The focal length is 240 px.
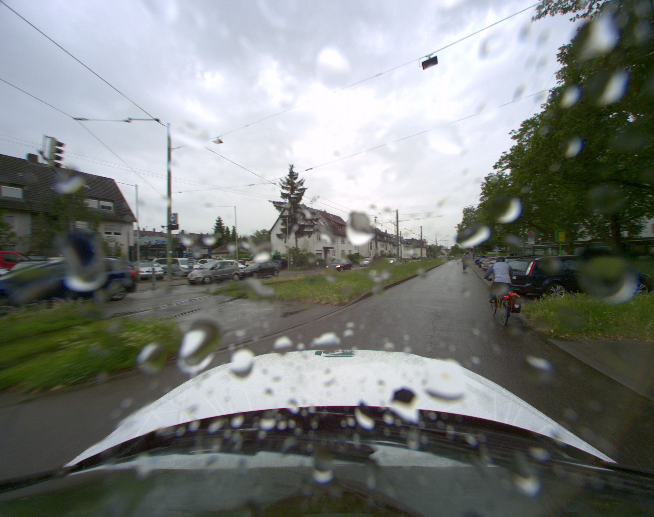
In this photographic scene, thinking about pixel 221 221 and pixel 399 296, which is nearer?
pixel 399 296

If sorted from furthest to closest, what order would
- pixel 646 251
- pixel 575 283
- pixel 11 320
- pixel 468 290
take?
pixel 646 251
pixel 468 290
pixel 575 283
pixel 11 320

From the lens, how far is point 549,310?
6291 mm

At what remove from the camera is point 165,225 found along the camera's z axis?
59.6 feet

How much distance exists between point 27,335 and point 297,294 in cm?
620

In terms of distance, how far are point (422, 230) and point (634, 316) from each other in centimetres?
4221

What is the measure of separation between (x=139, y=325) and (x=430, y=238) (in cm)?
7060

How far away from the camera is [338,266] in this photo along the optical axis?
27.3 metres

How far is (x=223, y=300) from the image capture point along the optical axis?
9059 mm

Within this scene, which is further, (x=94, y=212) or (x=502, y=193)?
(x=94, y=212)

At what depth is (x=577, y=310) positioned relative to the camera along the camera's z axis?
5.94 m

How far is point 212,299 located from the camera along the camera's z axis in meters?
9.15

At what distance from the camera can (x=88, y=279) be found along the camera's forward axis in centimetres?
883

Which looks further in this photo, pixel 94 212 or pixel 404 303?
pixel 94 212

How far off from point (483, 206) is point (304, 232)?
24.7m

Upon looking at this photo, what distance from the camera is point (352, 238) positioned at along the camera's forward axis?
57868 mm

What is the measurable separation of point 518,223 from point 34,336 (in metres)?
47.7

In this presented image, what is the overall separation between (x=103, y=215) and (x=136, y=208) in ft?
66.5

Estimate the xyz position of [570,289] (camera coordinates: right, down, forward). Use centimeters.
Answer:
(814, 108, 835)

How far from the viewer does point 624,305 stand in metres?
5.61

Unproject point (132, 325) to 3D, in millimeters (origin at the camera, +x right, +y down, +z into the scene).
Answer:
(-3315, 1117, 4067)

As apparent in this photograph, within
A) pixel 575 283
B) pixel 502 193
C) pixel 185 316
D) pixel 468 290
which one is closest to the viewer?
pixel 185 316

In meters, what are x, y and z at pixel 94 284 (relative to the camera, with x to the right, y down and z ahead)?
(-8.72, 0.99, 9.00)
